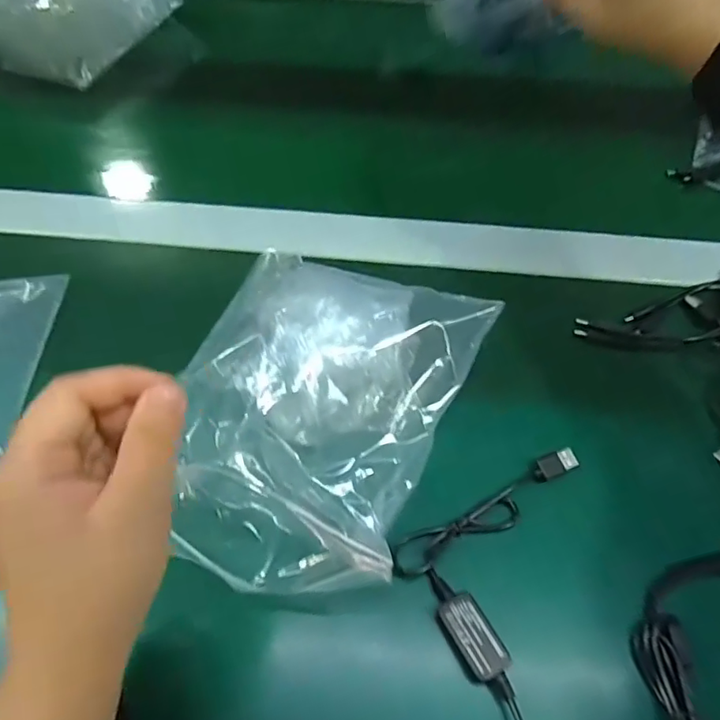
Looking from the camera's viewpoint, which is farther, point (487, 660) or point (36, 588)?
point (487, 660)

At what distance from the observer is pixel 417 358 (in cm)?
36.8

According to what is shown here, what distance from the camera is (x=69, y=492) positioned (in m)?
0.193

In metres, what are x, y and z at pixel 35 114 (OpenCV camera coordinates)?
(-0.387, -0.292, 0.669)

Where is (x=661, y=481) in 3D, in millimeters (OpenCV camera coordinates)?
(191, 77, 357)

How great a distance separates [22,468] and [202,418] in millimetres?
157

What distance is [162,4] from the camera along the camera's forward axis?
25.86 inches

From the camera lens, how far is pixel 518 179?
1.811 feet

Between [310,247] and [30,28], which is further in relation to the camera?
[30,28]

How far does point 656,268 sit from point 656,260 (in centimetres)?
1.0

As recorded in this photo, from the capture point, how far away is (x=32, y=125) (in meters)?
0.671

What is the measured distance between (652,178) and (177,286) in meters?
0.596

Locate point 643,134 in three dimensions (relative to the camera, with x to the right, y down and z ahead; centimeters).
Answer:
(29.1, -23.2, 57.9)

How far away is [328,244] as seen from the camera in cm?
49.4

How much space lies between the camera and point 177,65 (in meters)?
0.745

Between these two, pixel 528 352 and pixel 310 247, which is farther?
pixel 310 247

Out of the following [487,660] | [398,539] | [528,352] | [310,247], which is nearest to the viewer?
[487,660]

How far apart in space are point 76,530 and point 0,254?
1.955 ft

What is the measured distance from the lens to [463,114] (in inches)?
24.51

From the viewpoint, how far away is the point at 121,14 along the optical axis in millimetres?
605

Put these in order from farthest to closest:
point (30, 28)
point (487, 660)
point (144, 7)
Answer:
point (144, 7) → point (30, 28) → point (487, 660)

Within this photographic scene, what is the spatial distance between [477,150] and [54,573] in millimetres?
526

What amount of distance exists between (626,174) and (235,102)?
547 mm
